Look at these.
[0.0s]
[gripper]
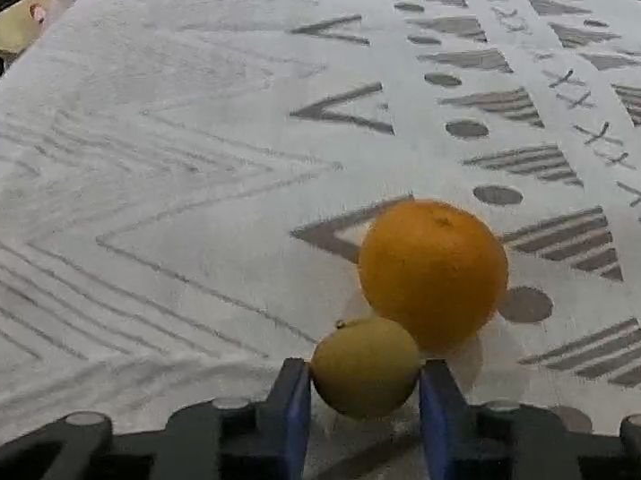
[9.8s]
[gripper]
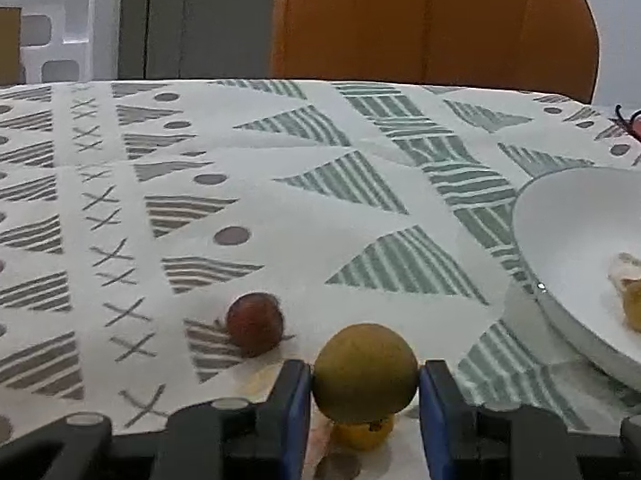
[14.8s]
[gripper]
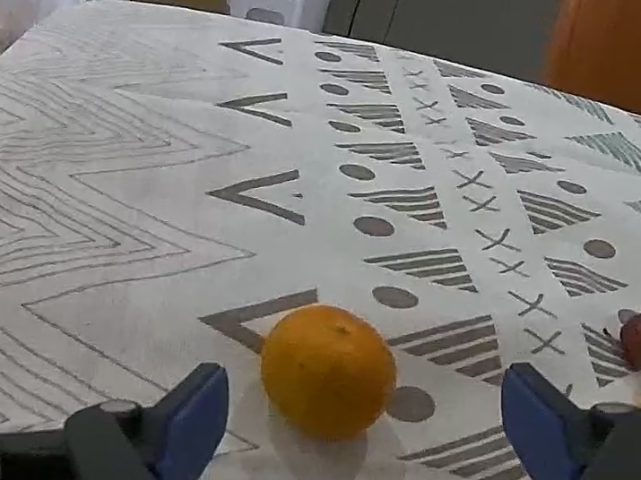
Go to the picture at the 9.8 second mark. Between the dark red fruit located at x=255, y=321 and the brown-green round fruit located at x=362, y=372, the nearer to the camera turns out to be the brown-green round fruit.
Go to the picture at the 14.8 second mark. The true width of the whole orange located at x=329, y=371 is 4.4 cm.
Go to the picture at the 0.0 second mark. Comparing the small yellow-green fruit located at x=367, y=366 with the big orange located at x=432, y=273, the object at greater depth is the big orange.
